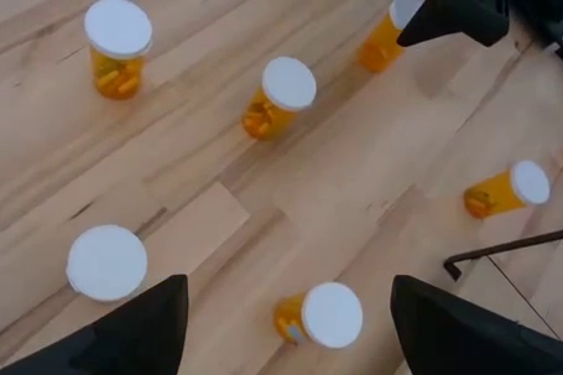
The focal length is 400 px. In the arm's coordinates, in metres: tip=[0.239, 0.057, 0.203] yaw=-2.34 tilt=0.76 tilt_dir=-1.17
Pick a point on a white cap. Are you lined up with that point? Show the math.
White cap: pixel (107, 258)
Where the gripper would land if it went straight down: (173, 342)
Offset right in the image: about -0.053 m
Offset up in the image: about 0.043 m
Image right, in the arm's axes = (cos(yaw), sin(yaw)) = (cos(-2.34), sin(-2.34)) = (-0.696, -0.718)
Image up, in the arm's axes = (-sin(yaw), cos(yaw)) = (0.718, -0.696)
Move = offset right * image right + offset up * image up = -0.053 * (-0.696, -0.718) + 0.043 * (0.718, -0.696) = (0.068, 0.008) m
Goal = tip + move = (0.239, 0.057) + (0.068, 0.008) = (0.307, 0.065) m
Distance to move = sqrt(0.068^2 + 0.008^2) = 0.068 m
Lined up (within 0.02 m)? 0.068 >= 0.02, so no
